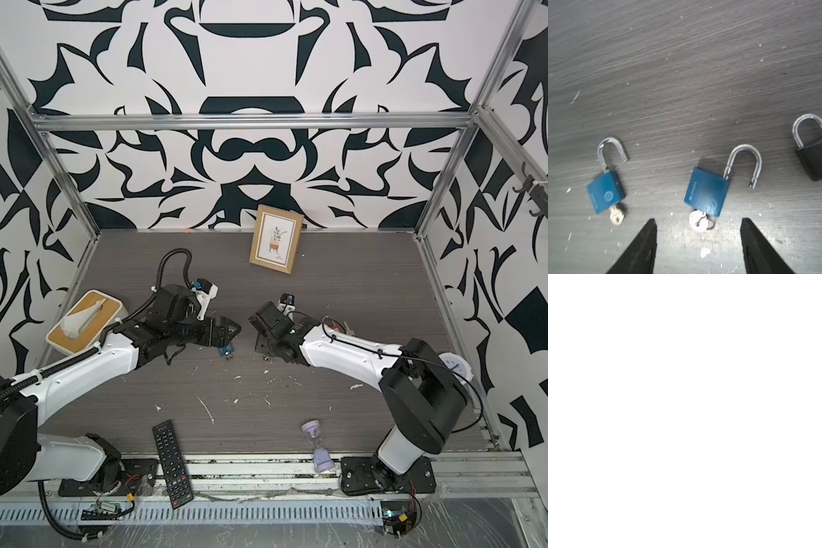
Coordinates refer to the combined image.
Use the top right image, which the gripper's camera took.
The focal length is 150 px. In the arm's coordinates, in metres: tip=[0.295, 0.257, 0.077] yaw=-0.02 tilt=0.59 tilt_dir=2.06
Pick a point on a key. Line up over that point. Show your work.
Key: at (698, 222)
Where the gripper would land: (715, 198)
Offset right in the picture ≈ -0.018 m
Offset up in the picture ≈ -0.026 m
Picture right, in the arm's axes = (cos(yaw), sin(yaw)) = (cos(-0.02), sin(-0.02)) = (1.000, -0.020)
Picture up, in the arm's axes = (-sin(yaw), cos(yaw)) = (0.020, 1.000)
Move = offset right × picture right + offset up × picture up = -0.018 × (1.000, -0.020) + (-0.026) × (0.020, 1.000) = (-0.019, -0.026) m
Goal = tip + move = (0.295, 0.257) + (-0.019, -0.026) = (0.276, 0.231) m
Distance to move = √((-0.019)² + (-0.026)²) = 0.032 m
Lined up before moving (within 0.02 m)? 0.032 ≥ 0.02, so no
